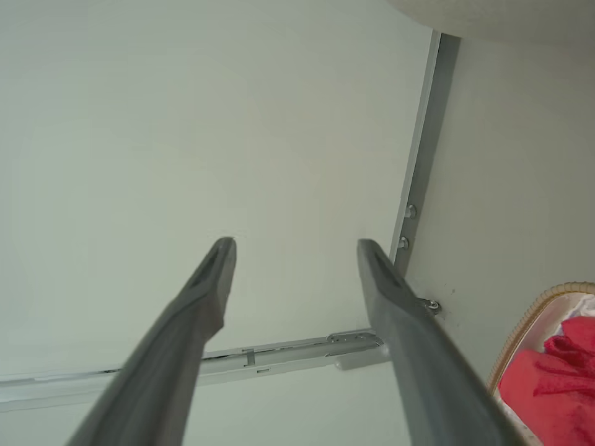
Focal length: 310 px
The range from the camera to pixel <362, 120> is 0.649 metres.
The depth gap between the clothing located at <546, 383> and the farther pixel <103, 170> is 0.281 metres.
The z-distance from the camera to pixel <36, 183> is 0.572 metres.
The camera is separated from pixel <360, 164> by 0.696 metres.
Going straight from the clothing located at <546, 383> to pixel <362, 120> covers 0.524 metres.
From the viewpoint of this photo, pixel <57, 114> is 0.526 metres away.
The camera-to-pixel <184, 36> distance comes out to 0.517 metres.
